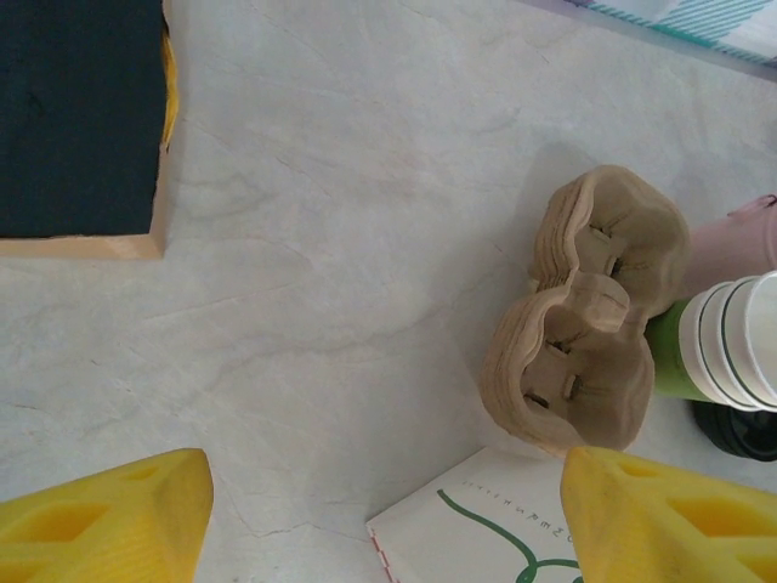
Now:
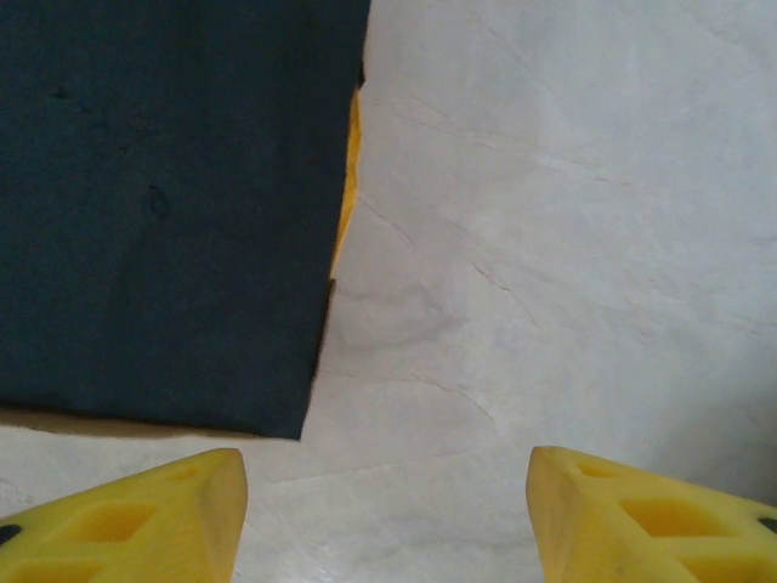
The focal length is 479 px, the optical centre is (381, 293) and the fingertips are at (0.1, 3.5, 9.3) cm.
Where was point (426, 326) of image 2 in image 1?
[248, 200]
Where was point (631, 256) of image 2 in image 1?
[388, 147]
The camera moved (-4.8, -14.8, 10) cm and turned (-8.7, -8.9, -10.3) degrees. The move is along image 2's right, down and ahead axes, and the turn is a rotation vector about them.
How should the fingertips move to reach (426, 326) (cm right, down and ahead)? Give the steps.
In image 1: (248, 200)
Lens distortion: small
Without the rotation = (248, 200) rotated by (8.7, 8.9, 10.3) degrees = (346, 109)
Disparity in y = 109 − 326 = -217 px
Pixels from centre = 109 − 293 = -184 px
Depth = (focal length × move down − pixels from centre × move ahead) / disparity = (479 × (-14.8) − (-184) × 10) / (-217) = (-7089.2 − (-1840)) / (-217) = -5249.2 / (-217) = 24.2 cm
Right of the camera = (x − centre x) × depth / focal length = (426 − 381) × 24.2 / 479 = 2.3 cm
Down from the camera = (y − centre y) × depth / focal length = (326 − 293) × 24.2 / 479 = 1.7 cm
Offset = (right, down, depth) − fingertips = (2.3, 1.7, 24.2) − (0.1, 3.5, 9.3) = (2.2, -1.8, 14.9) cm
Is that point where the fingertips would close? no
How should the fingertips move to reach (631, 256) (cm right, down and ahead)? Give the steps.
In image 1: (388, 147)
Lens distortion: small
Without the rotation = (388, 147) rotated by (8.7, 8.9, 10.3) degrees = (501, 70)
Disparity in y = 70 − 256 = -186 px
Pixels from centre = 70 − 293 = -223 px
Depth = (focal length × move down − pixels from centre × move ahead) / disparity = (479 × (-14.8) − (-223) × 10) / (-186) = (-7089.2 − (-2230)) / (-186) = -4859.2 / (-186) = 26.1 cm
Right of the camera ≈ 13.8 cm
Down from the camera ≈ -2.0 cm
Offset = (right, down, depth) − fingertips = (13.8, -2.0, 26.1) − (0.1, 3.5, 9.3) = (13.7, -5.5, 16.8) cm
Is that point where the fingertips would close? no
